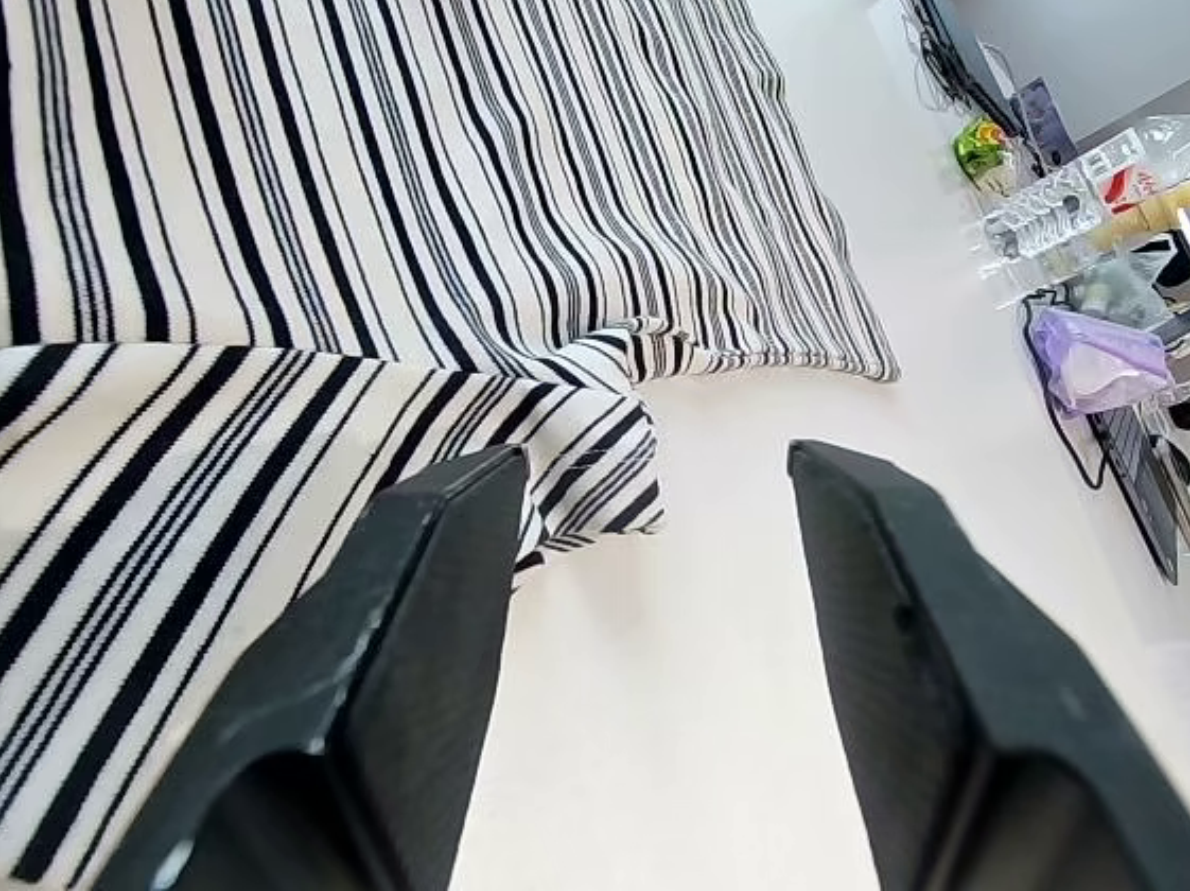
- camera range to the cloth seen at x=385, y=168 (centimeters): 16.2
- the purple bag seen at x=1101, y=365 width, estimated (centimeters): 11.4
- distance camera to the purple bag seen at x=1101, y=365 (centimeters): 61.5
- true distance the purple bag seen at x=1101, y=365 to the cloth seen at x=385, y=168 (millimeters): 664
